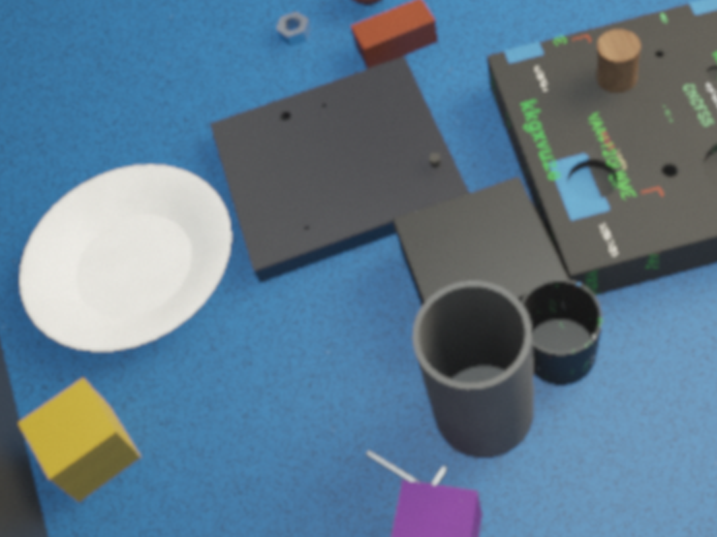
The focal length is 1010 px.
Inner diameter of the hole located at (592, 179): 3.6 centimeters
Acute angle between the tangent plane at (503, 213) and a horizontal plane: 0°
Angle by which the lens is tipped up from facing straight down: 32°
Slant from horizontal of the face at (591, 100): 0°
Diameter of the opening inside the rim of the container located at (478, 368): 6.3 centimeters
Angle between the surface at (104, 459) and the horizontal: 90°
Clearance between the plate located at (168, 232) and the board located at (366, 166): 0.7 centimeters
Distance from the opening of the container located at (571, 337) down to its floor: 5.3 centimeters
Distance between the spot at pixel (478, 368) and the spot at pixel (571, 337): 6.8 centimeters
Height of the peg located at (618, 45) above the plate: 3.8 centimeters
